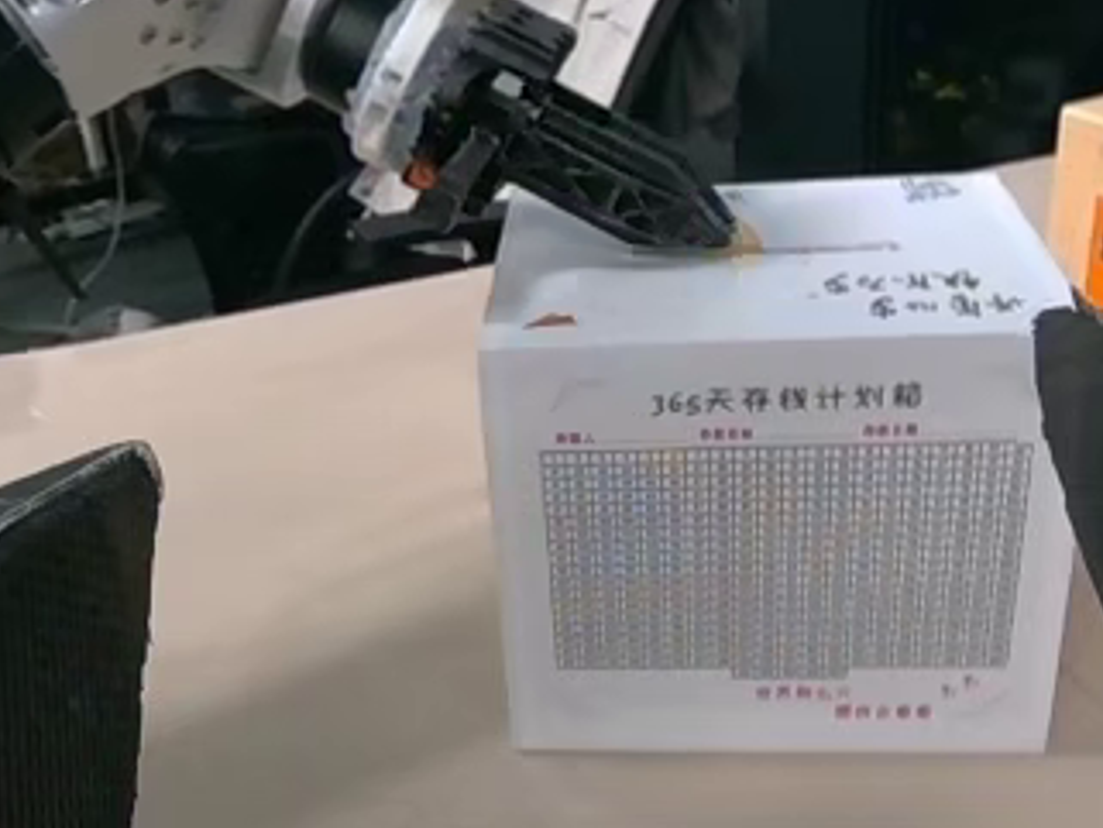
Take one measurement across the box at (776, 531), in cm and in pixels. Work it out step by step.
True size ≈ 17.5 cm
Opposite edges: (776, 187), (776, 747)
Size in the image = 747 - 187 = 560 px
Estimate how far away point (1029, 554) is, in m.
0.36
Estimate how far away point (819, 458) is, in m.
0.37
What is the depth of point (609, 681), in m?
0.41
